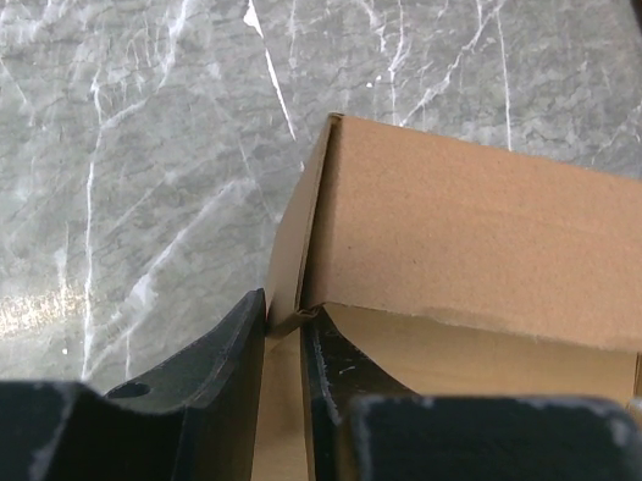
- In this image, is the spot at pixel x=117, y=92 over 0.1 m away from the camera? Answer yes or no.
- Yes
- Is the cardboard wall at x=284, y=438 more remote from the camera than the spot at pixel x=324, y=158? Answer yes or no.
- Yes
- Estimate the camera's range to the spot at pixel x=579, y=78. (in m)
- About 0.430 m
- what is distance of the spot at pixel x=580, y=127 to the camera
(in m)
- About 0.418 m
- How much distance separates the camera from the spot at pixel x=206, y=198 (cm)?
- About 27.3 cm
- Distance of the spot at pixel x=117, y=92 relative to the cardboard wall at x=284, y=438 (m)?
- About 0.206 m
